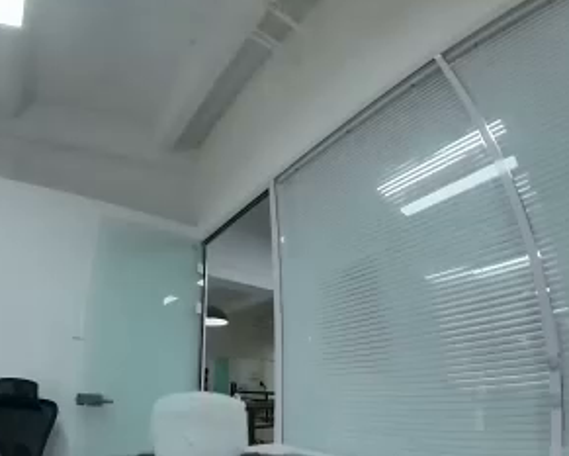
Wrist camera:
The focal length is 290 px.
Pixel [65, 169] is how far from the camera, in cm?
185.2 cm.
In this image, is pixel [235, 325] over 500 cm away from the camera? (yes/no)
No.
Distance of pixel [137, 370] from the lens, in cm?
153.6 cm.
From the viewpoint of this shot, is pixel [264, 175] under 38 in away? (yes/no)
No.
